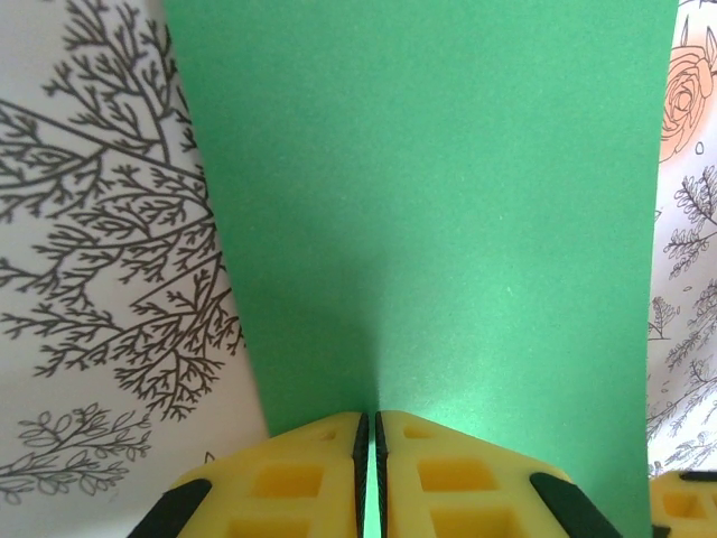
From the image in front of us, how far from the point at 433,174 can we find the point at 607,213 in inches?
1.91

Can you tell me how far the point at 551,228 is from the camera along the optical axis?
0.091 meters

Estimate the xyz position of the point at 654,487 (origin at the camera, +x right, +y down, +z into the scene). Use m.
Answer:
(0.093, 0.069, 0.138)

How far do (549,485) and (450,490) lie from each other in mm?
17

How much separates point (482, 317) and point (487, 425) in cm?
3.1

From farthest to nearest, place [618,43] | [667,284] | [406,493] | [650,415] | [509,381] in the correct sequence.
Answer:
1. [650,415]
2. [667,284]
3. [509,381]
4. [618,43]
5. [406,493]

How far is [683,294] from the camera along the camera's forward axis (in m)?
0.141

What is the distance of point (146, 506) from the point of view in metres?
0.076

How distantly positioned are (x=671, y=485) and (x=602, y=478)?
27mm

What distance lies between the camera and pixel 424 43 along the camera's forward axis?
0.212 ft

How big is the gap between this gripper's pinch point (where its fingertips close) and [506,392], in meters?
0.034

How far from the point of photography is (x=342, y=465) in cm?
6.7

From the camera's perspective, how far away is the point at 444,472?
0.234 feet

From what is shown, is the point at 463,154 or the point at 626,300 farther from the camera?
the point at 626,300

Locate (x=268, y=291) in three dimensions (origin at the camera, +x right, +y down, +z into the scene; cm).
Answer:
(-1.5, 0.4, 7.0)

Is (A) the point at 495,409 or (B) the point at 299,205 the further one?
(A) the point at 495,409

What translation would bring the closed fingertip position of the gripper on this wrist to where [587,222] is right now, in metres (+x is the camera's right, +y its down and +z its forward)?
(0.047, -0.045, 0.001)

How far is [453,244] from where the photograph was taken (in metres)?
0.082

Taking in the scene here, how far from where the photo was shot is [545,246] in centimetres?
9.2

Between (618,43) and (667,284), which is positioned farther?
(667,284)

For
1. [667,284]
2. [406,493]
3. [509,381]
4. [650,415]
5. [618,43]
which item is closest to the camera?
[406,493]

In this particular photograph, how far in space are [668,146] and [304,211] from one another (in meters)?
0.095

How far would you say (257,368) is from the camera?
7.5 cm

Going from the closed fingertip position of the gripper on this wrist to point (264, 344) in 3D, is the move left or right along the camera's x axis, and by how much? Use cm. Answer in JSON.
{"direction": "left", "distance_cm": 1.8}

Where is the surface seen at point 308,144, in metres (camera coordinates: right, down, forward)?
(-0.008, -0.018, 0.063)

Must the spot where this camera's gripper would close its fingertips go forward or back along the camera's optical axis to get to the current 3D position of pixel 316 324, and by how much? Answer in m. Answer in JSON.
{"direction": "back", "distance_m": 0.018}
